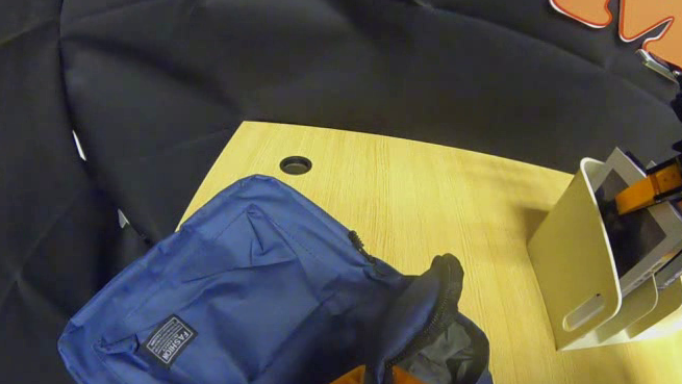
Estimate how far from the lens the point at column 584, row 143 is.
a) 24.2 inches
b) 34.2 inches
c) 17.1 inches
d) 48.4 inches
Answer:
a)
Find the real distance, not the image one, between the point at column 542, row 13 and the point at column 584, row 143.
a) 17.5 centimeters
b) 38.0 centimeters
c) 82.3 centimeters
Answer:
b)
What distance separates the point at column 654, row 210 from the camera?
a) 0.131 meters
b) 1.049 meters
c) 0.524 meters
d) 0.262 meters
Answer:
d)
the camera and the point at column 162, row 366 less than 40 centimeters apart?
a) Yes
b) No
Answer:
a)
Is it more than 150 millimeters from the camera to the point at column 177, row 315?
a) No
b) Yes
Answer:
b)
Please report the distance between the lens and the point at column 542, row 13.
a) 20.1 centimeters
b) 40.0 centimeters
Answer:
b)
